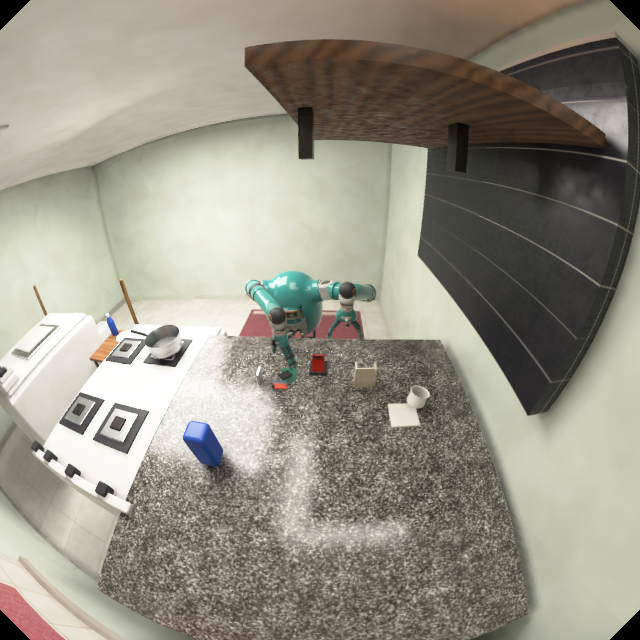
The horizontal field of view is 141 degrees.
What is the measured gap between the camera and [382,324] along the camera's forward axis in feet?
10.63

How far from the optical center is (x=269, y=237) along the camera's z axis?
331.7 cm

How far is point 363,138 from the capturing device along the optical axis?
3.920ft

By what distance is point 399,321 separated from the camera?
2.65 metres

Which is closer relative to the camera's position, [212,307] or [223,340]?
[223,340]

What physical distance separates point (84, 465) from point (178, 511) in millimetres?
597

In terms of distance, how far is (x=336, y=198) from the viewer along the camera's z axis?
3.00 m

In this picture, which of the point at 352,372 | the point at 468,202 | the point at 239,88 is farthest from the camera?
the point at 239,88

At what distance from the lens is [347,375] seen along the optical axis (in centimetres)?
126.9

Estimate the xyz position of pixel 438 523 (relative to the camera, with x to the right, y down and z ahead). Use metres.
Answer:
(0.403, 0.692, 0.629)

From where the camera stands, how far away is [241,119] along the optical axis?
2.44 m

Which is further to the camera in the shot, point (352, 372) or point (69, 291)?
point (69, 291)

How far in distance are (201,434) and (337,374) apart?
723mm

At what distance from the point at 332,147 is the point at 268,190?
3.166 feet

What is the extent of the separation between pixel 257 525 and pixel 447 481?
697 mm

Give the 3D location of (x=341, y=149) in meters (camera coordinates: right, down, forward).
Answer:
(0.258, -2.045, 2.652)

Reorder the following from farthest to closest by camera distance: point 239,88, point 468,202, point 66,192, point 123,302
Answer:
point 123,302 → point 66,192 → point 239,88 → point 468,202

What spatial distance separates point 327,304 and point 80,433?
3235 mm

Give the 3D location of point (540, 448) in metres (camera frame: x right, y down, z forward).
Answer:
(0.741, 0.432, 0.573)

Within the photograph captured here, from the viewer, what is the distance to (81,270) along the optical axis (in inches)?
109.73

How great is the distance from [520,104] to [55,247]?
4.58m

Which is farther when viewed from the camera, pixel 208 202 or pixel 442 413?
pixel 208 202

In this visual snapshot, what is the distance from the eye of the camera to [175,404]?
3.539ft
